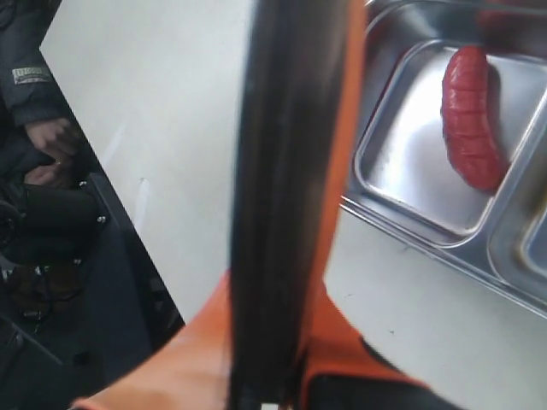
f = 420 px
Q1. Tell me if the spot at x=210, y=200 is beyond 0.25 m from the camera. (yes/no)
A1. Yes

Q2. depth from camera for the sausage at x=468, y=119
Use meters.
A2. 0.270

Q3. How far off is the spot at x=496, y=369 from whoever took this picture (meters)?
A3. 0.259

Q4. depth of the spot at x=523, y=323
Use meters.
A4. 0.253

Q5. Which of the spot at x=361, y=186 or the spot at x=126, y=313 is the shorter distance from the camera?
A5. spot at x=361, y=186

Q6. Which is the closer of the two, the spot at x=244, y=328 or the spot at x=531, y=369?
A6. spot at x=244, y=328

